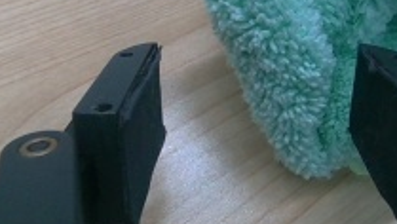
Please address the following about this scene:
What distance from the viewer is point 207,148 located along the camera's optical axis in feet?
0.439

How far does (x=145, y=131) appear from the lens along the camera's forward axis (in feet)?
0.295

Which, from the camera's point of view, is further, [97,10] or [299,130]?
[97,10]

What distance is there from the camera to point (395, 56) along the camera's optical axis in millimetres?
89

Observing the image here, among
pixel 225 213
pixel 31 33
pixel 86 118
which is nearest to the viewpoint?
pixel 86 118

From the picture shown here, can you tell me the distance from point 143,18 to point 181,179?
0.064 metres

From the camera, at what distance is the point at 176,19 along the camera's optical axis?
15.6 cm

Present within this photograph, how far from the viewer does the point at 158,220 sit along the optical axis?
0.123m

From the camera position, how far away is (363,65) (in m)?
0.091

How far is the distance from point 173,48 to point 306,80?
2.49 inches

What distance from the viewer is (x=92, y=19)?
0.154 m

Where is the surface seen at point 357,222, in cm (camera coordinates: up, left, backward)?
(-3.4, -4.9, -12.5)

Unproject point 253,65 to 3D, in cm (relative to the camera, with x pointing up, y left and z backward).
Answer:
(1.2, -1.5, -10.6)

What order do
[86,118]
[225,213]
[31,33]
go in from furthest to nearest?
[31,33]
[225,213]
[86,118]

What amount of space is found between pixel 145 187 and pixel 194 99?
0.182 ft

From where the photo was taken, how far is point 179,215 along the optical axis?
0.124m

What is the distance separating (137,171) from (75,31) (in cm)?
8.5

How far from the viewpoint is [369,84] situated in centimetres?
9.0

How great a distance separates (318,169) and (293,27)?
45mm

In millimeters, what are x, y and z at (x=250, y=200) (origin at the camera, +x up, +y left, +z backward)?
(-27, -16, -127)

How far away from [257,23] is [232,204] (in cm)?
5.6

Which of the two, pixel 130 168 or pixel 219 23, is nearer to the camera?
pixel 130 168

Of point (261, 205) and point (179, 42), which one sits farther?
point (179, 42)
